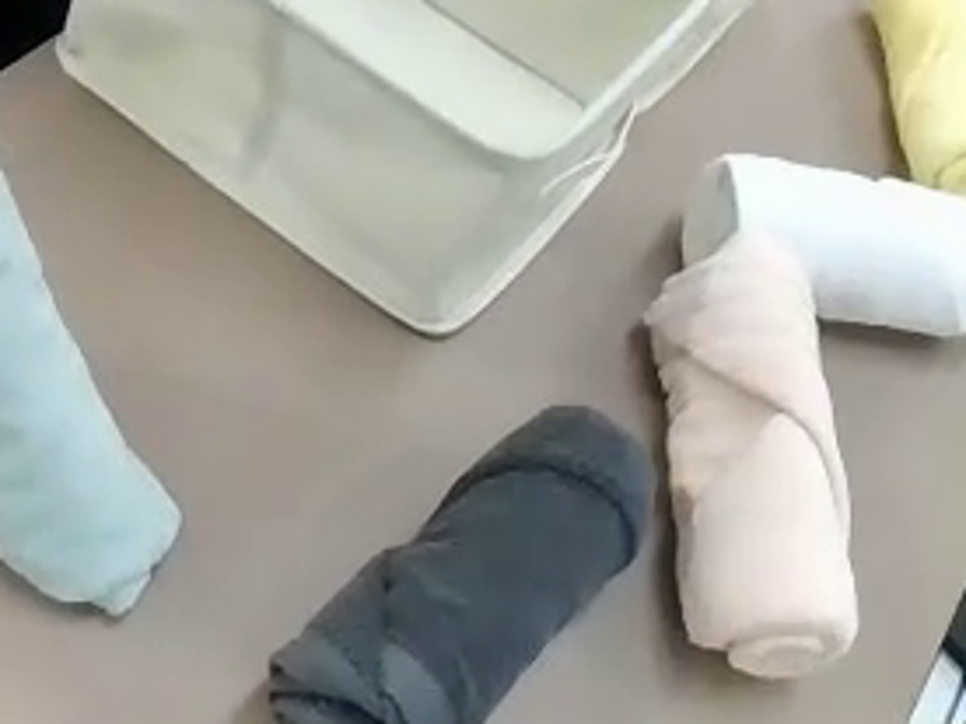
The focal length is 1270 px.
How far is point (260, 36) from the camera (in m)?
0.562
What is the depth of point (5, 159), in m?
0.623
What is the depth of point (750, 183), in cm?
65.8
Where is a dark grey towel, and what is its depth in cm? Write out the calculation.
Pixel: (404, 666)
Edges: (413, 541), (530, 661)
Size in the image = √((530 - 413)² + (661 - 541)²) = 168 px
Actual size ≈ 6.9 cm
Distance from the camera = focal length · actual size / size in the image = 1270 · 6.9 / 168 = 52.2 cm
